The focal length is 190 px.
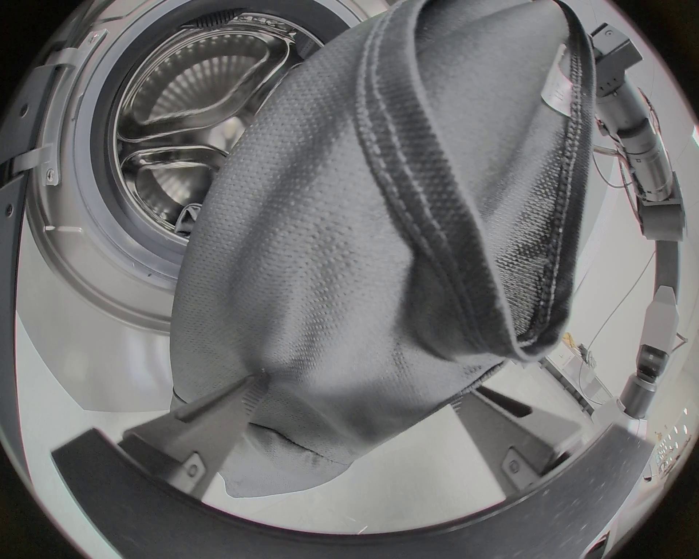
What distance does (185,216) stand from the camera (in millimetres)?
257

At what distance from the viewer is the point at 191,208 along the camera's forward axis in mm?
262

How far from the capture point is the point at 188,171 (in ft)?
0.960

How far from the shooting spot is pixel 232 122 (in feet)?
0.876

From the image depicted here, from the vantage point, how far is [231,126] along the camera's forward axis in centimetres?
27.2

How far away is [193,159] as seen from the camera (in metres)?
0.274

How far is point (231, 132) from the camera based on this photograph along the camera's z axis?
281mm
